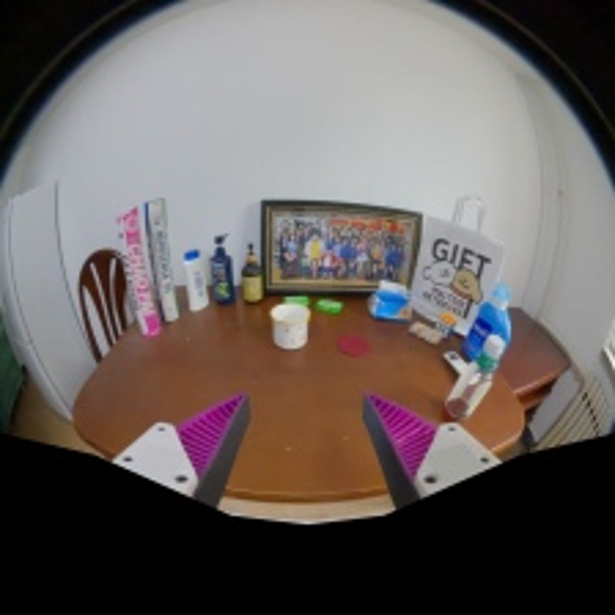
| nearer item, the round wooden table @ (275, 413) vs point (410, 204) | The round wooden table @ (275, 413) |
| 3D distance between point (207, 352) and the round wooden table @ (275, 413) | 25.8 cm |
| measured depth of point (325, 256) | 84.6 cm |
| measured depth of point (207, 352) | 57.5 cm |
